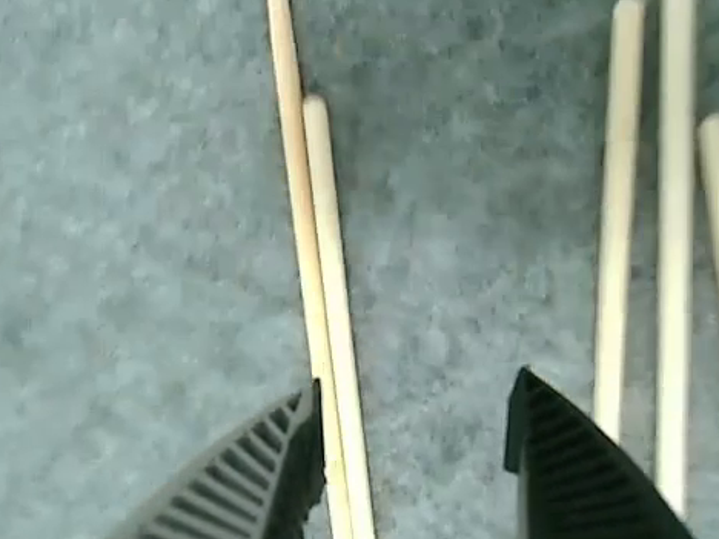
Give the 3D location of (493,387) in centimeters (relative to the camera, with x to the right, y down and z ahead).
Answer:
(3.5, 3.1, 18.0)

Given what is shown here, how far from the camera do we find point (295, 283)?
19.3 centimetres

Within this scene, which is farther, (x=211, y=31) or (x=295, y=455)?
(x=211, y=31)

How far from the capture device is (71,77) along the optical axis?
0.678 ft

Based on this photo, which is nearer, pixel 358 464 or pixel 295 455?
pixel 295 455

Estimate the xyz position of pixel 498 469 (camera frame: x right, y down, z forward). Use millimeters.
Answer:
(37, 53, 182)

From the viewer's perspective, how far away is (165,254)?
8.02 inches

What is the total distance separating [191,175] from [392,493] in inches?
4.16

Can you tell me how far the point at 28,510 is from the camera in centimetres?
22.8

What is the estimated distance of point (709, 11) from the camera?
0.512 feet

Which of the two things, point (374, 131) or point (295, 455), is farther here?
point (374, 131)

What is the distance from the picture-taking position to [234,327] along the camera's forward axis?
0.20m

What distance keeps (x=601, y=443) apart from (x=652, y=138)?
89 millimetres

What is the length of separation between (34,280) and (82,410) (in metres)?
0.04

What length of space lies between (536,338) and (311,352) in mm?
62

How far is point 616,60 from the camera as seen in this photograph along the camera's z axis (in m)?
0.16

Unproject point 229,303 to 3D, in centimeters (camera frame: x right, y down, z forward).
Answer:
(-3.7, 1.0, 19.9)

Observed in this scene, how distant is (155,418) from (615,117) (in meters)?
0.15

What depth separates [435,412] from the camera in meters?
0.18

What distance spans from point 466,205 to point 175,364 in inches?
3.83

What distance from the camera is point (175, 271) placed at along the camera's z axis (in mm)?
203
